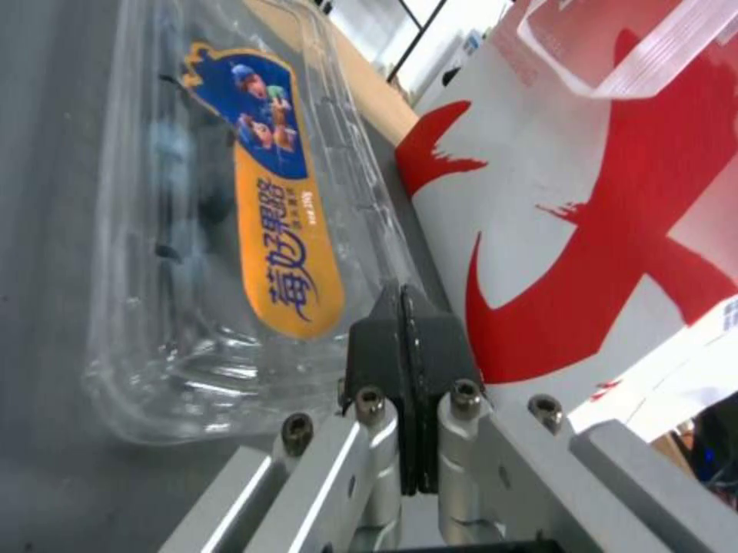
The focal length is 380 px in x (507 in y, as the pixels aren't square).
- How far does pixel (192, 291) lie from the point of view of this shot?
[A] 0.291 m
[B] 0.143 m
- B
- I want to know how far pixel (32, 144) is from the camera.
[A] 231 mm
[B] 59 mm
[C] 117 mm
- C
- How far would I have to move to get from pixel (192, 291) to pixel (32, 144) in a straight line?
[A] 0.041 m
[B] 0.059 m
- B
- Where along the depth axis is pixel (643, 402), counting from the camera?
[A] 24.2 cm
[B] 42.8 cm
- A
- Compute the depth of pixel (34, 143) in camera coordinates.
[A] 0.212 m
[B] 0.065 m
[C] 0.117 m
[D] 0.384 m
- C
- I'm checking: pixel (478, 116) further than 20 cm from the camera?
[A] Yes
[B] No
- A
